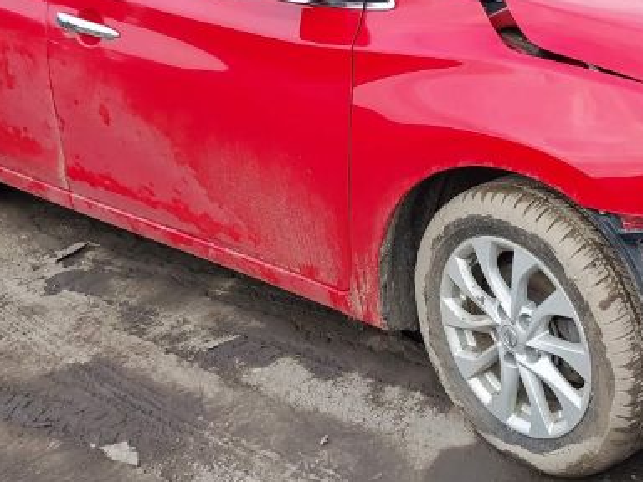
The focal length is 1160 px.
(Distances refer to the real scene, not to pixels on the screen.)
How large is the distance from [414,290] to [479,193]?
1.59 ft

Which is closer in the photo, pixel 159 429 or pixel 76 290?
pixel 159 429

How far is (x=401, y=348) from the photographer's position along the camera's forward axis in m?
3.61

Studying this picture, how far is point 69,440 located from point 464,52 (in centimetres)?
153

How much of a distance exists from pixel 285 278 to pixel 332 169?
1.48 ft

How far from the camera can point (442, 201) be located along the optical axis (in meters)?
3.07

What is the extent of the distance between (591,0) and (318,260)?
105cm

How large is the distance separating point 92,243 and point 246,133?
4.93 ft

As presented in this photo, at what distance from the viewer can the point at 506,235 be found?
2.76 meters

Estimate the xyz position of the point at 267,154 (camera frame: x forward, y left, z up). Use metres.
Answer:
(3.26, 0.15, 0.24)

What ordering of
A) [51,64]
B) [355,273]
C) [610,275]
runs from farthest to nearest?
[51,64], [355,273], [610,275]

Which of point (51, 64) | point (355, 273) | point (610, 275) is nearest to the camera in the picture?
point (610, 275)

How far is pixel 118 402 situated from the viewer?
11.4 ft

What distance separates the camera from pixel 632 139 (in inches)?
98.8

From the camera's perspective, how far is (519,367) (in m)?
2.90

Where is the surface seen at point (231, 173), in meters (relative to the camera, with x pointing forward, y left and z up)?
(3.40, 0.26, 0.20)

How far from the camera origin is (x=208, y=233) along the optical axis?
358cm

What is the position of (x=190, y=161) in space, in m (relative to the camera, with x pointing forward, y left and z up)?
(3.51, 0.39, 0.24)

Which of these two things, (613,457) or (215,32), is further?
(215,32)

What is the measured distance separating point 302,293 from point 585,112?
45.1 inches

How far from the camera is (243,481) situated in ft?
10.0

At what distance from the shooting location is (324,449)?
3.17 m

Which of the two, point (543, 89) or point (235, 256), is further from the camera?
point (235, 256)
